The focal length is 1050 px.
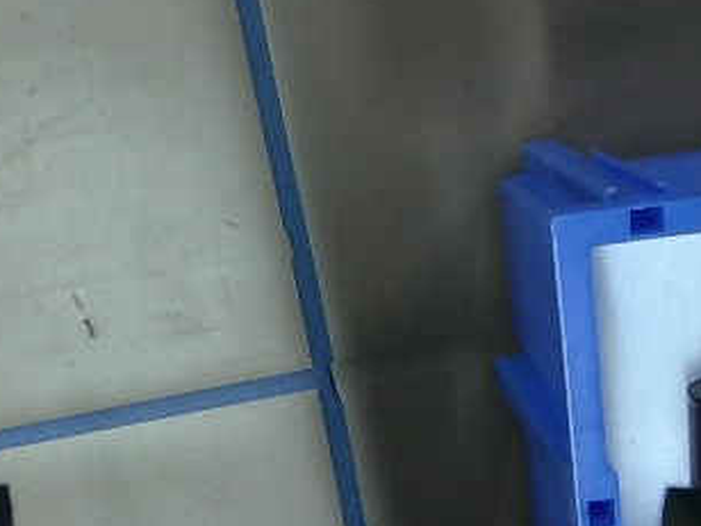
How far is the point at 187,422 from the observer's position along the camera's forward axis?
490 mm

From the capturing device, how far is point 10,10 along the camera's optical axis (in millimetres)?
435

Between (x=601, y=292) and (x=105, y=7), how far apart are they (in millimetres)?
242

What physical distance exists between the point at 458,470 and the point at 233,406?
108 millimetres

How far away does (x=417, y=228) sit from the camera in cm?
47.3

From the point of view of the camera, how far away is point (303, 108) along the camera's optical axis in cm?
45.5

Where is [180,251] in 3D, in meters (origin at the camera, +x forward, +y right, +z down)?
(0.469, -0.076, -0.005)

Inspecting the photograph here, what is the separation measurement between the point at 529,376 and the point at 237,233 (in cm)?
13.9

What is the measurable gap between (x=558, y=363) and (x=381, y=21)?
17.0cm

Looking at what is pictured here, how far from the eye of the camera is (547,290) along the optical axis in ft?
1.359

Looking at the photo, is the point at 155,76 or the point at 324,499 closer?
the point at 155,76

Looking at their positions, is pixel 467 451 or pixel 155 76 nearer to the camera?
pixel 155 76

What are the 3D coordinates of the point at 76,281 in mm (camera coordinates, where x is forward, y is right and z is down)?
(469, -124, 9)

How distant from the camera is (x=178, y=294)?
474 millimetres

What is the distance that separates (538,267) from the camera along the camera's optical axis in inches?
16.63

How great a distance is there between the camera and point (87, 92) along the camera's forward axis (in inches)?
17.60

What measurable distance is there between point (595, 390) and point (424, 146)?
15.0cm

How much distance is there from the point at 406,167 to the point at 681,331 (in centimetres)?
13.3

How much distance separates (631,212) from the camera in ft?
1.115

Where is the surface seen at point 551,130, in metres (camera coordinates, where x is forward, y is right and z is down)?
(0.466, 0.087, -0.058)

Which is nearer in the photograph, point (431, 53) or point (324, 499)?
point (431, 53)
